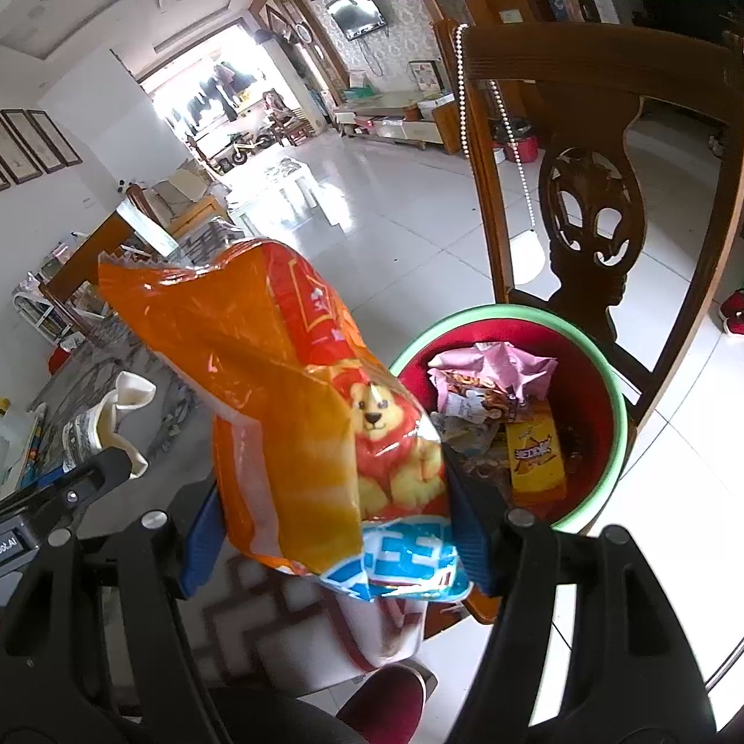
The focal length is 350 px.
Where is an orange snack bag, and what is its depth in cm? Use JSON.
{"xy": [278, 400], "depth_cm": 8.5}
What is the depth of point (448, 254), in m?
1.45
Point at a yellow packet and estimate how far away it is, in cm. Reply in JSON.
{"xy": [535, 458], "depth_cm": 29.6}
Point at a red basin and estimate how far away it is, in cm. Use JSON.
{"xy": [598, 365], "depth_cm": 25.0}
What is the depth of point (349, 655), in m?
0.14
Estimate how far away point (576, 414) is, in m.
0.31
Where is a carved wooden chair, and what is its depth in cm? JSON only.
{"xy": [592, 212], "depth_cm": 32.1}
